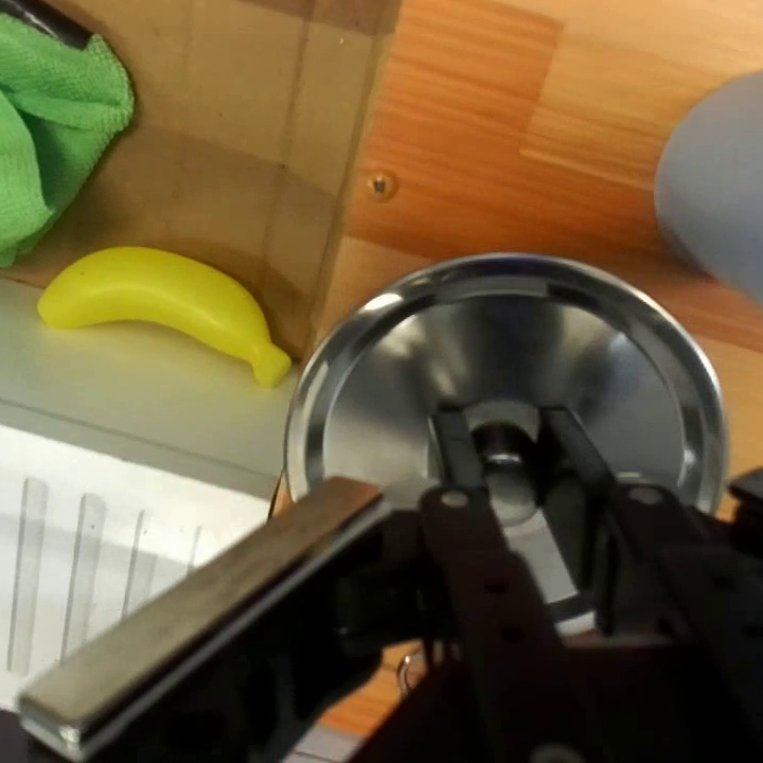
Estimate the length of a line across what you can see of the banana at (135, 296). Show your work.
Real span: about 8.4 cm
Edges: (57, 275), (270, 334)
Span in pixels = sqrt((270 - 57)^2 + (334 - 275)^2) = 221 px
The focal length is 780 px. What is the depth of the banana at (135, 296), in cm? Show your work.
Distance from the camera = focal length * real span / span in pixels = 780 * 8.4 / 221 = 29.6 cm
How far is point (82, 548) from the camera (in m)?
0.25
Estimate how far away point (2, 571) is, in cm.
25.8
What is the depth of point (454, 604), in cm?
9.4
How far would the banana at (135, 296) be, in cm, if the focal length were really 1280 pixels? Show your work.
Distance from the camera = focal length * real span / span in pixels = 1280 * 8.4 / 221 = 48.7 cm
